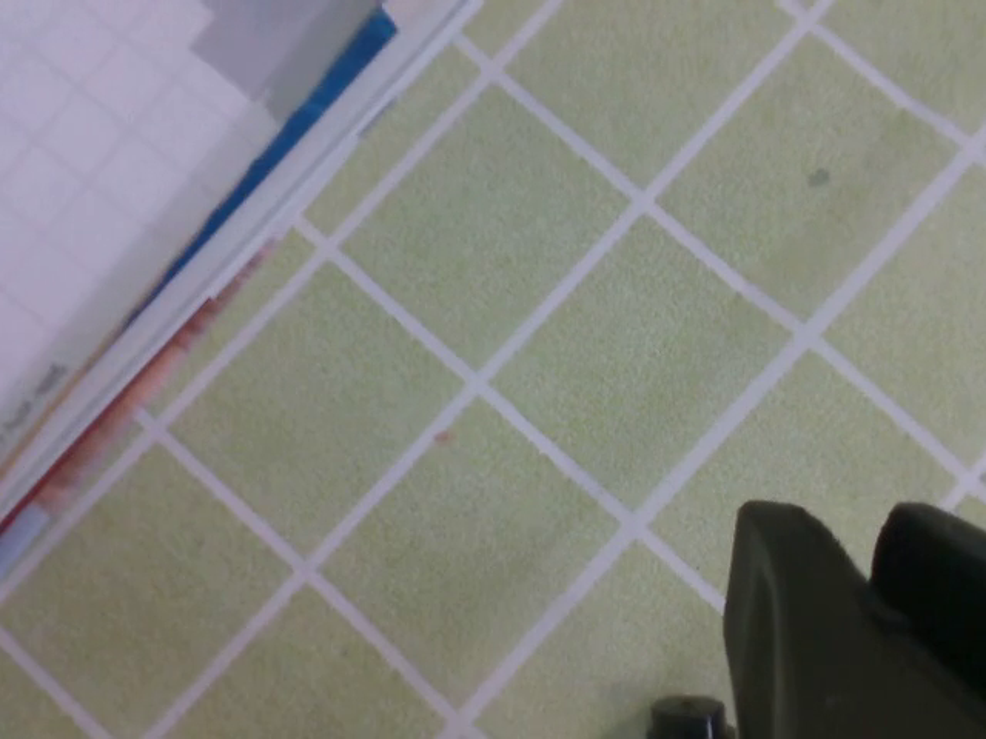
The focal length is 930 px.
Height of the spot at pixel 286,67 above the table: 0.05 m.
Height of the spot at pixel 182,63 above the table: 0.06 m.
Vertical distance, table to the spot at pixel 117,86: 0.06 m.
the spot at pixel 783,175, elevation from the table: 0.00 m.
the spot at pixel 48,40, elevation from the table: 0.06 m.
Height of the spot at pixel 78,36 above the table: 0.06 m.
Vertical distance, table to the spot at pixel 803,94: 0.00 m.
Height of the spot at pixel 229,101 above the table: 0.06 m.
